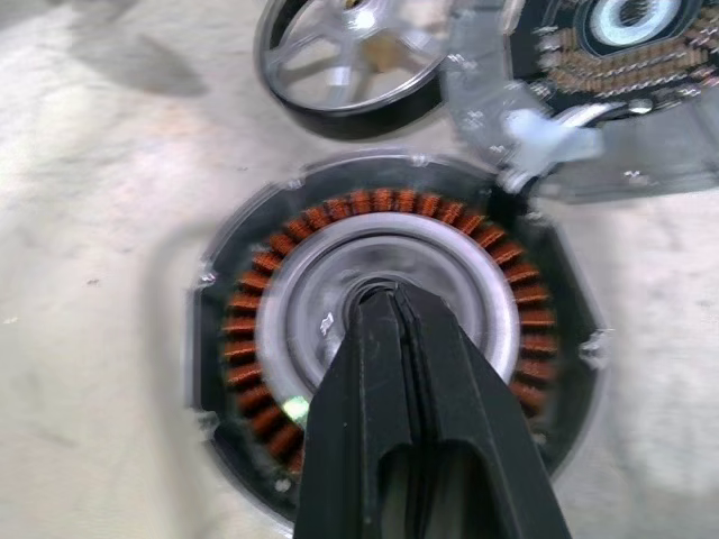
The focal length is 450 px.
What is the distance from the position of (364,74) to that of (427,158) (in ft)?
0.213

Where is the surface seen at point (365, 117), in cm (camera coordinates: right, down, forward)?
(0.4, -5.3, 15.3)

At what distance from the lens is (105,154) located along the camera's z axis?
18.2cm

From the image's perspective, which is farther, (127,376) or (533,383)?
(127,376)

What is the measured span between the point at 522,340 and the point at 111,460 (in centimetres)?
12.1

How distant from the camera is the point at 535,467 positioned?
57mm

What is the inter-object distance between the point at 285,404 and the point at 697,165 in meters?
0.104

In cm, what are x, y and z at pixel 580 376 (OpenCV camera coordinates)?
(5.3, 2.5, 10.3)

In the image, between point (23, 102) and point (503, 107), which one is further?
point (23, 102)

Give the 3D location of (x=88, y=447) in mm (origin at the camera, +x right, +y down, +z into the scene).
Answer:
(-80, 54, 132)

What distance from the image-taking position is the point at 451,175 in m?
0.123

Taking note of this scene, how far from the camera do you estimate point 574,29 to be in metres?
0.107

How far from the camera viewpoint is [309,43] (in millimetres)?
175

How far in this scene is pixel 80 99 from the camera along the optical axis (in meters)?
0.199

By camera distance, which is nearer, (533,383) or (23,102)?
(533,383)

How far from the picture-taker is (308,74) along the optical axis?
0.574ft

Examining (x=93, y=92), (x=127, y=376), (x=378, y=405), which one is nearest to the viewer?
(x=378, y=405)

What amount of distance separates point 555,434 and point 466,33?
4.11 inches

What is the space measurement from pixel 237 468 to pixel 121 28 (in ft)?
0.707

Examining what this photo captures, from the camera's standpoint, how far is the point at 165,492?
12.3 cm

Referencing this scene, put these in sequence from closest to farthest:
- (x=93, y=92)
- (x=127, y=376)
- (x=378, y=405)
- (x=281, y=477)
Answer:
1. (x=378, y=405)
2. (x=281, y=477)
3. (x=127, y=376)
4. (x=93, y=92)

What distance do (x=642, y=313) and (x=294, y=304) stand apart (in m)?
0.095

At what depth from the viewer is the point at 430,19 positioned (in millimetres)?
173
